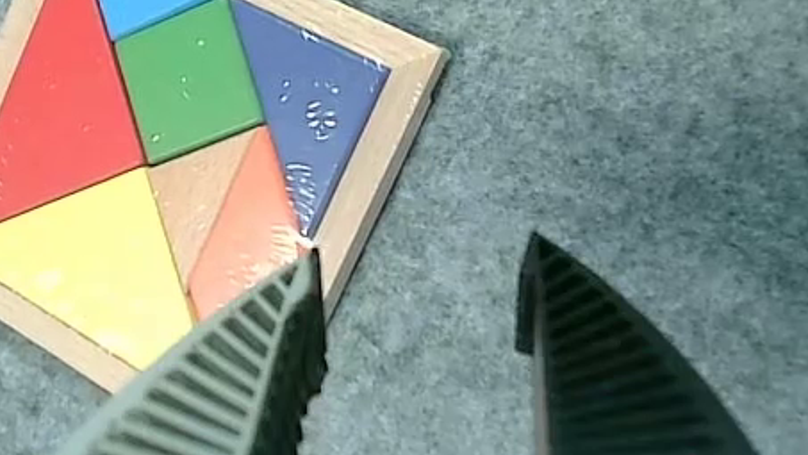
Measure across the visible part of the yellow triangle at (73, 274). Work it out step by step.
Physical size ≈ 4.0 cm
Endpoints: (46, 206), (101, 345)
Apparent size = √((101 − 46)² + (345 − 206)²) = 149 px
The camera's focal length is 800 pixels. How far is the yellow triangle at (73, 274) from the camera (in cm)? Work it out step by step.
Depth = focal length × physical size / apparent size = 800 × 4.0 / 149 = 21.5 cm
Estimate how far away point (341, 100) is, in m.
0.198
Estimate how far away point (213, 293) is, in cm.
20.7
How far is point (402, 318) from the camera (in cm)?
20.2
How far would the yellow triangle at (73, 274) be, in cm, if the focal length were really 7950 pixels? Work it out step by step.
Depth = focal length × physical size / apparent size = 7950 × 4.0 / 149 = 213.4 cm
